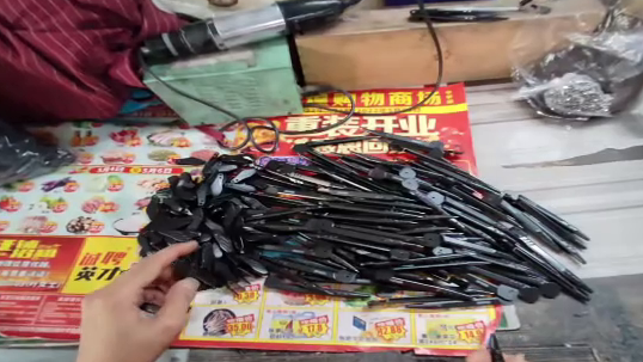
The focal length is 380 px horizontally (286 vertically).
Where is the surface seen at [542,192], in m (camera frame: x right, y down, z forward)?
(0.236, 0.017, 0.388)

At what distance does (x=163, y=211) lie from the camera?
410 mm

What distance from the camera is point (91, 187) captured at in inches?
18.03

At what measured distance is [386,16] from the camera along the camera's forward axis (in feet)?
1.46

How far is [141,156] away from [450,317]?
421mm

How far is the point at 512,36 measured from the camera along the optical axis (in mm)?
430

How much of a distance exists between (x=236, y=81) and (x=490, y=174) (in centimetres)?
31.1

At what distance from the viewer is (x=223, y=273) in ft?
1.16

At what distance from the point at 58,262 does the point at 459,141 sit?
1.550 feet

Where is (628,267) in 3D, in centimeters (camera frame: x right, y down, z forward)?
(28.7, 10.7, 32.5)

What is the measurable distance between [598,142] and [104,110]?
1.863 feet

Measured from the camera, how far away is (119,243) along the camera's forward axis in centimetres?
40.5

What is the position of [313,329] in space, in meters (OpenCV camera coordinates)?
(-0.007, 0.177, 0.322)

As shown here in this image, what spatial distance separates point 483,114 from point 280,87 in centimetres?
24.7

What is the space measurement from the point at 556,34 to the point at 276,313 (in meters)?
0.50

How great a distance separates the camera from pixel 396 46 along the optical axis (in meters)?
0.45

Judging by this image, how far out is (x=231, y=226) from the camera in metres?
0.39

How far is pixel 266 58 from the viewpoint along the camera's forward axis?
1.393 feet
